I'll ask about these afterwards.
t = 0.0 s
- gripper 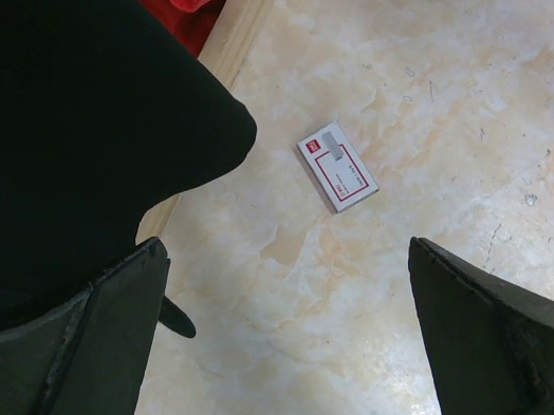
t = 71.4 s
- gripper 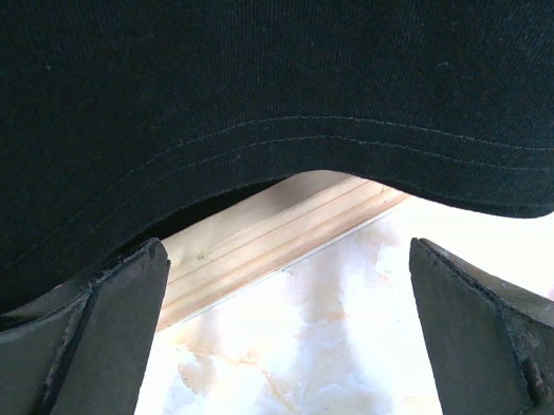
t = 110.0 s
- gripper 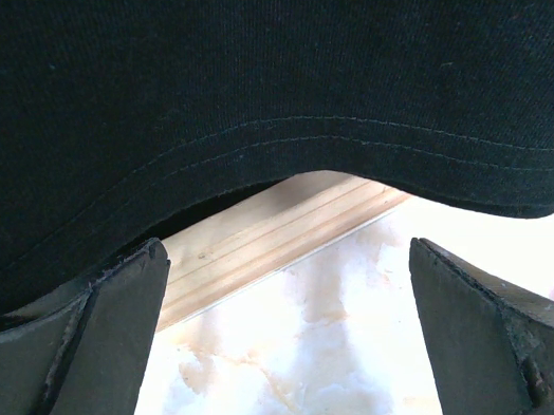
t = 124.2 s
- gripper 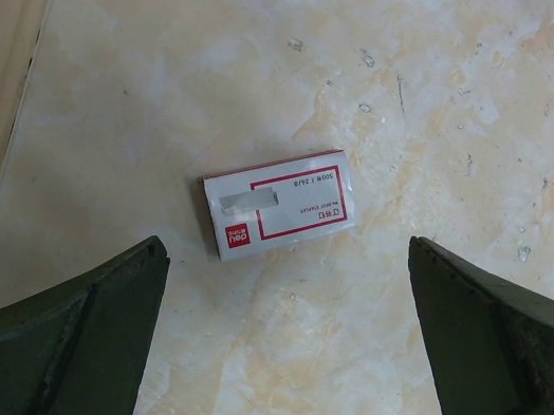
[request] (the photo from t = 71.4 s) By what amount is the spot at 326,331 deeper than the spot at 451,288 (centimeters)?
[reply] Roughly 10.0 cm
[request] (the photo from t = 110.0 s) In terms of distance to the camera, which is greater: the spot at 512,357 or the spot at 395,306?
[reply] The spot at 395,306
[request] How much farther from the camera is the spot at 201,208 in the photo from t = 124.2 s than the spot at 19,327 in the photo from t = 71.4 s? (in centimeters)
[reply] 12.0 cm
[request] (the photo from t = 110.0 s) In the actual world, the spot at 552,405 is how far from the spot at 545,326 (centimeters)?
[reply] Roughly 1.3 cm
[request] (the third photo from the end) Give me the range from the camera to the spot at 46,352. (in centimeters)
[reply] Roughly 7.8 cm
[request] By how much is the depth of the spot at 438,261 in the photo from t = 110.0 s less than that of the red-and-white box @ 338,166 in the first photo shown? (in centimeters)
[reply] 21.8 cm
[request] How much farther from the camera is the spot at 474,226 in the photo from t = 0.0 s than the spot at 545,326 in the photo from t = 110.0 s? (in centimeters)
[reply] 25.4 cm
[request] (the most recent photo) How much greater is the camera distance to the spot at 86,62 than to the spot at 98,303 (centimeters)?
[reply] Roughly 8.0 cm
